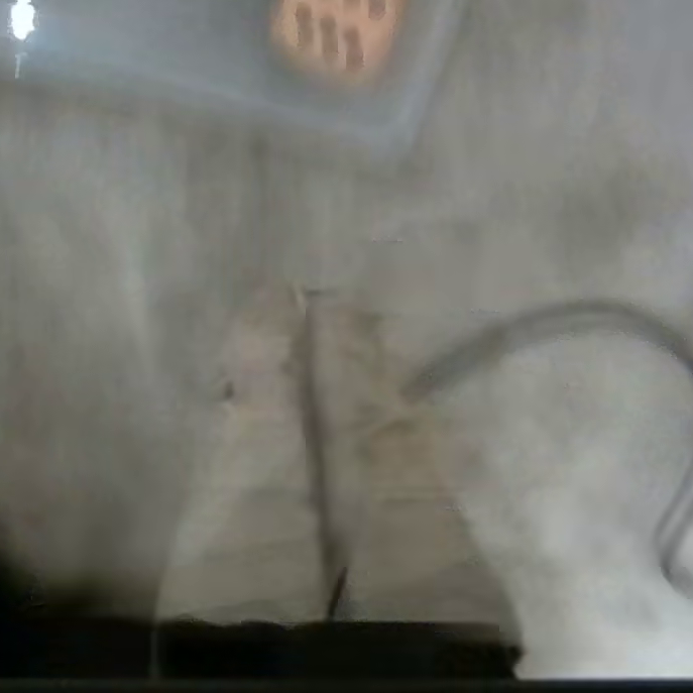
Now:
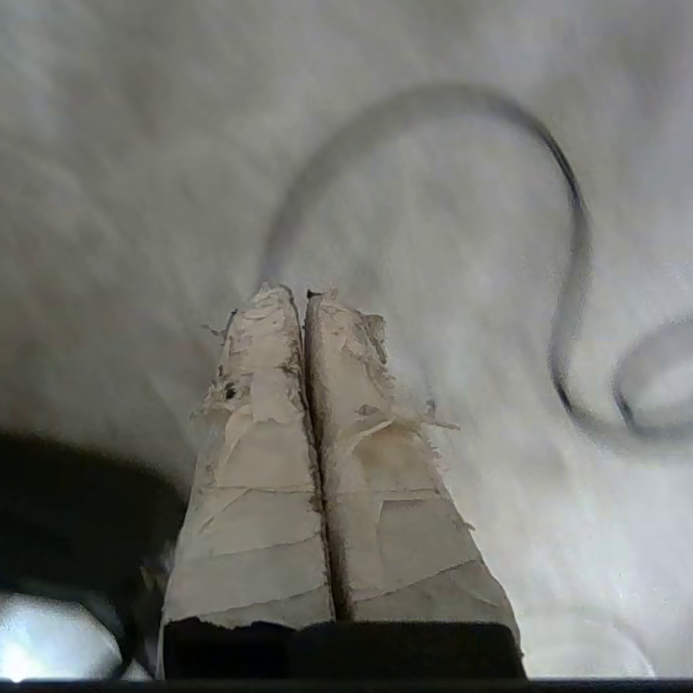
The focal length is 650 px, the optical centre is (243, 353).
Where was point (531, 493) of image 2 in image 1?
[615, 636]
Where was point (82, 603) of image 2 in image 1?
out of view
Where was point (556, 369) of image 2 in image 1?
[663, 540]
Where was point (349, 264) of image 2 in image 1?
[454, 456]
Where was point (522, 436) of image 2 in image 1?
[614, 593]
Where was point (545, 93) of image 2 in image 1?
[691, 308]
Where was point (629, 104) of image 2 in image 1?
out of view
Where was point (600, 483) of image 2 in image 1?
[690, 630]
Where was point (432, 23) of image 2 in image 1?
[573, 244]
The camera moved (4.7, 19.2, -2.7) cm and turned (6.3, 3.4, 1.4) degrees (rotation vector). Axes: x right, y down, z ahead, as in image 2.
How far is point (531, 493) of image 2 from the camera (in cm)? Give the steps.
In image 1: (615, 636)
Lens distortion: small
Corrected for the turn = (615, 636) rotated by (-6.3, -3.4, -1.4) degrees = (592, 705)
Disparity in y = 705 - 493 = 212 px
Pixels from centre = 705 - 353 = 352 px
Depth = (focal length × move down - pixels from centre × move ahead) / disparity = (650 × 19.2 - 352 × (-2.7)) / 212 = (12480 - (-950.4)) / 212 = 13430.4 / 212 = 63.4 cm
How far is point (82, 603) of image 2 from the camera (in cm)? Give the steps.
In image 1: out of view, so can't triangulate
Estimated depth ≈ 33.1 cm
